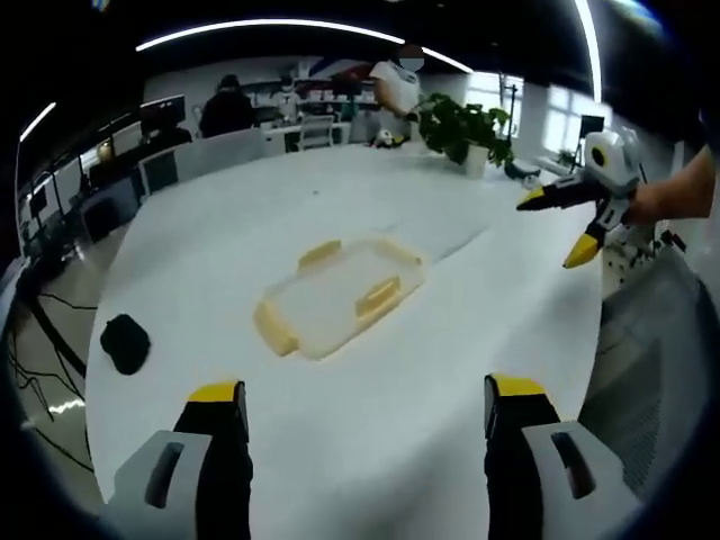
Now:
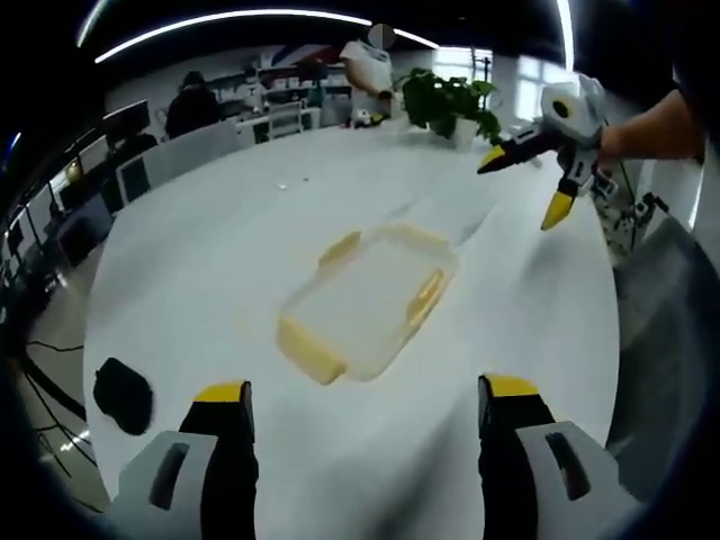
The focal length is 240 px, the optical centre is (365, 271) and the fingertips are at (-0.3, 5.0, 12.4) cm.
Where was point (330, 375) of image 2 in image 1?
[286, 349]
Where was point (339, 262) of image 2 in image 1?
[317, 265]
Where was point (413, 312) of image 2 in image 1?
[362, 310]
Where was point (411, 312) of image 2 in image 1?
[360, 309]
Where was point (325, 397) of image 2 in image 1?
[279, 366]
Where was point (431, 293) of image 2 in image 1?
[384, 296]
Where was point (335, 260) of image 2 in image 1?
[314, 262]
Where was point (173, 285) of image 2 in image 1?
[182, 269]
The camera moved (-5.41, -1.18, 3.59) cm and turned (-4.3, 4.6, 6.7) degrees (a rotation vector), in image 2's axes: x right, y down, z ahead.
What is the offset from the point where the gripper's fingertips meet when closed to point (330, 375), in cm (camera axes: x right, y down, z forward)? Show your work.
Same point in image 1: (286, 349)
Lens distortion: too large to triangulate
Estimated depth ≈ 15.9 cm
Right of the camera ≈ -2.5 cm
Down from the camera ≈ 7.4 cm
From the fingertips = (right, down, depth) − fingertips = (-2.5, 7.4, 15.9) − (-0.3, 5.0, 12.4) = (-2.2, 2.4, 3.5) cm
Between the fingers? no
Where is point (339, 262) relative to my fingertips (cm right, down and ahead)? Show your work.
Same point in image 1: (317, 265)
Lens distortion: small
Corrected for the turn = (317, 265) rotated by (4.3, -4.6, -6.7) degrees = (295, 254)
Disparity in x = 295 − 339 = -44 px
Pixels from centre = 295 − 365 = -70 px
Depth = (focal length × move right − pixels from centre × move ahead) ÷ disparity = (240 × (-5.41) − (-70) × 3.59) ÷ (-44) = (-1298.4 − (-251.3)) ÷ (-44) = -1047.1 ÷ (-44) = 23.8 cm
Right of the camera = (x − centre x) × depth ÷ focal length = (339 − 365) × 23.8 ÷ 240 = -2.6 cm
Down from the camera = (y − centre y) × depth ÷ focal length = (262 − 271) × 23.8 ÷ 240 = -0.9 cm
From the fingertips = (right, down, depth) − fingertips = (-2.6, -0.9, 23.8) − (-0.3, 5.0, 12.4) = (-2.3, -5.9, 11.4) cm
Between the fingers? no
